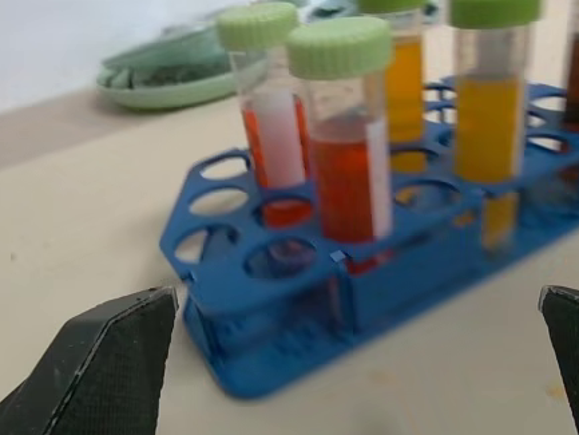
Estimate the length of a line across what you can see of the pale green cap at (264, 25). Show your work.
Physical size ≈ 3.3 cm
Edges: (218, 35), (296, 19)
Size in the image = sqrt((296 - 218)^2 + (35 - 19)^2) = 80 px
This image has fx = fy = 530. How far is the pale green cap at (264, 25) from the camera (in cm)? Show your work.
Distance = focal length * physical size / size in the image = 530 * 3.3 / 80 = 21.9 cm
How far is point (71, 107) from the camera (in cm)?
56.1
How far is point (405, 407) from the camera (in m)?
0.184
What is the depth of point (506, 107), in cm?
20.8
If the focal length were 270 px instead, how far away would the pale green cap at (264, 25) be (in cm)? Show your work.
Distance = focal length * physical size / size in the image = 270 * 3.3 / 80 = 11.1 cm
